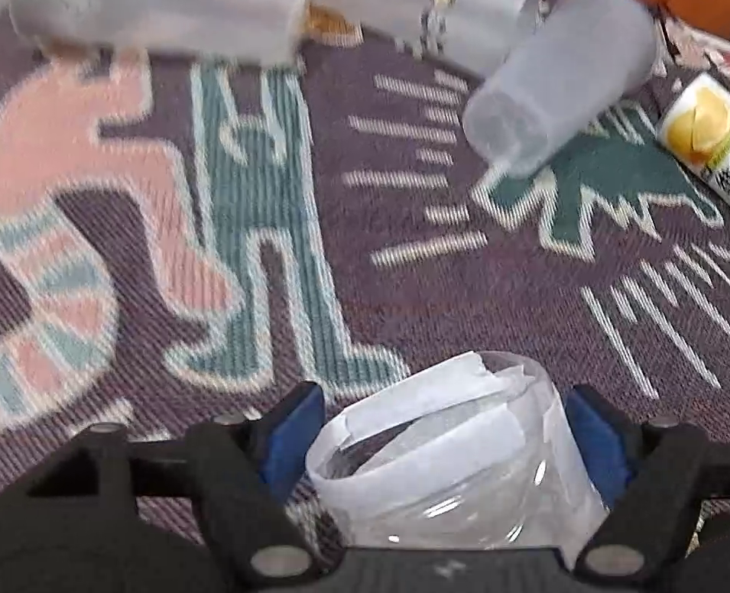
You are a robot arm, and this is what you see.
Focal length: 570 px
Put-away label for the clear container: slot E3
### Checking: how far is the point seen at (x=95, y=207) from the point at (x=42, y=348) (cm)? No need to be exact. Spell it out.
Seven centimetres

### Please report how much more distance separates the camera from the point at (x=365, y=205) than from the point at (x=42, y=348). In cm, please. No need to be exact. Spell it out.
Seven centimetres

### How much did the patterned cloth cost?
Can't tell from the photo

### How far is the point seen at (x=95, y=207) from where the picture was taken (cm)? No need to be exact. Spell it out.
Twenty-four centimetres

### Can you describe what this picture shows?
A black gripper with blue pads is around a clear plastic container with white tape at its rim, above a dark purple patterned cloth with pink and green cartoon figures and several other containers lying on it.

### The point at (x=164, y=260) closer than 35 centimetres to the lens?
Yes

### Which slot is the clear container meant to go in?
The clear container should go in slot E3.

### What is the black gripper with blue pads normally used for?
Grasping and holding objects

